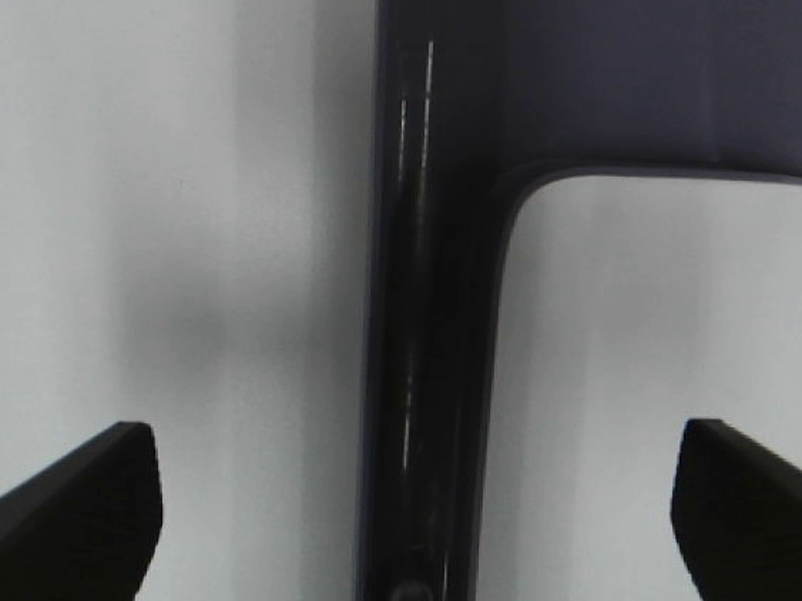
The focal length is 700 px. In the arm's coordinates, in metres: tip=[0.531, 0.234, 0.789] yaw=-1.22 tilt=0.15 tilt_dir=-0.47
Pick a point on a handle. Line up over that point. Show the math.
Handle: at (429, 333)
Going straight down, the gripper lands at: (387, 344)
Gap right in the picture ~ 0.011 m
Gap up in the picture ~ 0.003 m
Picture right, in the arm's axes = (cos(yaw), sin(yaw)) = (cos(-1.22), sin(-1.22)) = (0.344, -0.939)
Picture up, in the arm's axes = (-sin(yaw), cos(yaw)) = (0.939, 0.344)
Move = gap right * picture right + gap up * picture up = 0.011 * (0.344, -0.939) + 0.003 * (0.939, 0.344) = (0.007, -0.009) m
New position = tip + move = (0.531, 0.234) + (0.007, -0.009) = (0.538, 0.225) m
Distance to move = sqrt(0.007**2 + (-0.009)**2) = 0.011 m
Lined up to begin with (within 0.02 m)? 0.011 < 0.02, so yes
